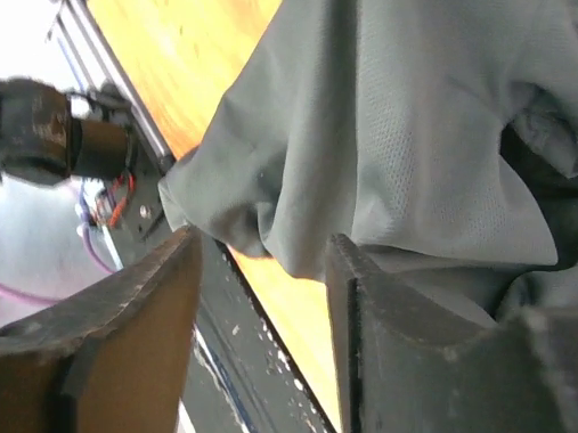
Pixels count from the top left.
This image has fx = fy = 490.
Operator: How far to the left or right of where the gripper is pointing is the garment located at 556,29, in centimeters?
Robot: Right 10.4 centimeters.
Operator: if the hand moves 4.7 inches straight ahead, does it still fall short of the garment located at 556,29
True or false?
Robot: False.
